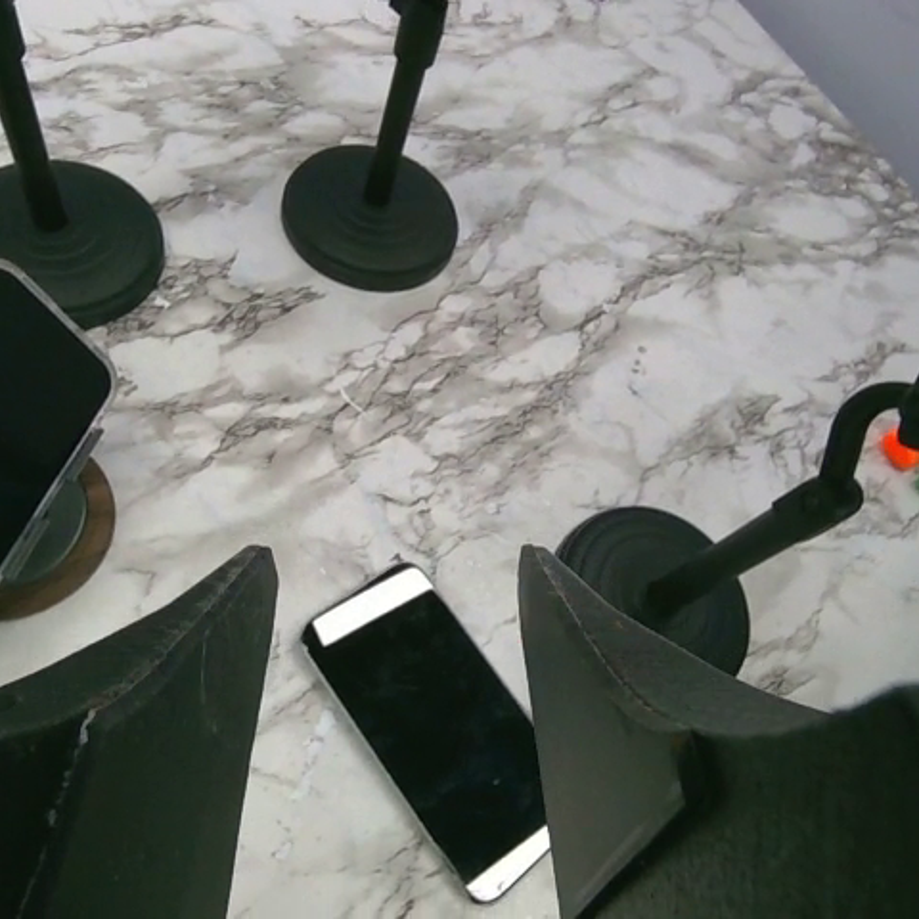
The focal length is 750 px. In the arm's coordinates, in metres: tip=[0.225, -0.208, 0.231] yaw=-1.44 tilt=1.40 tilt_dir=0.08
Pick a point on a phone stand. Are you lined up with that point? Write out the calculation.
Phone stand: at (674, 579)
Where the gripper would land if it went straight down: (299, 750)
Offset right in the image ~ 0.171 m
Offset up in the image ~ 0.077 m
Image right, in the arm's axes = (cos(yaw), sin(yaw)) = (cos(-1.44), sin(-1.44)) = (0.130, -0.991)
Image up, in the arm's axes = (-sin(yaw), cos(yaw)) = (0.991, 0.130)
Move = offset right * image right + offset up * image up = 0.171 * (0.130, -0.991) + 0.077 * (0.991, 0.130) = (0.099, -0.159) m
Target = tip + move = (0.225, -0.208) + (0.099, -0.159) = (0.324, -0.367) m
Distance to move = sqrt(0.099**2 + (-0.159)**2) = 0.187 m
Lined up (within 0.02 m)? 0.187 >= 0.02, so no
